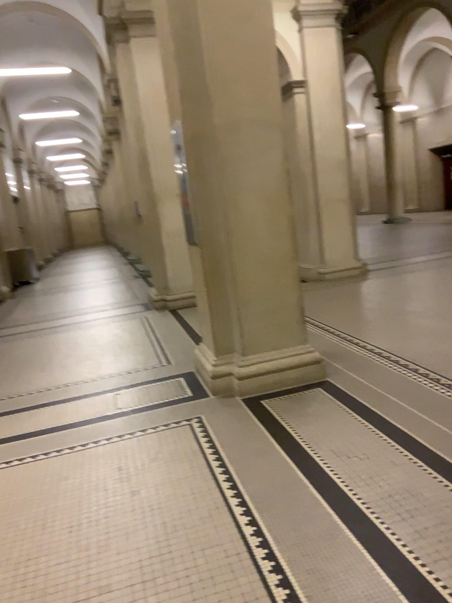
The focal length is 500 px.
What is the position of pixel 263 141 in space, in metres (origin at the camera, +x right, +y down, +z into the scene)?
(0.28, -1.12, 3.65)

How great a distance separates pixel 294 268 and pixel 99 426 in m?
1.86

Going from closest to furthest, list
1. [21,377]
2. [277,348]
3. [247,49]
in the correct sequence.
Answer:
1. [247,49]
2. [277,348]
3. [21,377]

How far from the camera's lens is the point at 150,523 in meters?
2.35

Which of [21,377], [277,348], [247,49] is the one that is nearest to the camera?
[247,49]

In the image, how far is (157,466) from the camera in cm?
288

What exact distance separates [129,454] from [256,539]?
1180mm

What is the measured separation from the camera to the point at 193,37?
3551 millimetres

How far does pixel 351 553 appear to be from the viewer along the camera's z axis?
6.51 feet

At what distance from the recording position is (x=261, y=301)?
3.81m

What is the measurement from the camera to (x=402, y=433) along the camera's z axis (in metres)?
2.87

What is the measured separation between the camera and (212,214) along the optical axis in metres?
3.74

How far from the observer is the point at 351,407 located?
3334 millimetres

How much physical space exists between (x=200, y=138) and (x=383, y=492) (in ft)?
8.55

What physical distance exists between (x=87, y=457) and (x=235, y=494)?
110cm

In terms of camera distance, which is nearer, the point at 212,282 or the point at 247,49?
the point at 247,49

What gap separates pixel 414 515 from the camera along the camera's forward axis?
215 cm

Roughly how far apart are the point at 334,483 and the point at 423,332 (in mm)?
2566

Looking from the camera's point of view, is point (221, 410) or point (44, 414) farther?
point (44, 414)

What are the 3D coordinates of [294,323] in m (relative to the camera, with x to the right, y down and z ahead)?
(0.54, 0.22, 3.90)

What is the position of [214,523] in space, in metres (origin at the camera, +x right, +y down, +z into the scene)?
(-0.05, 1.04, 2.29)

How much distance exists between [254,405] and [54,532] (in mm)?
1630
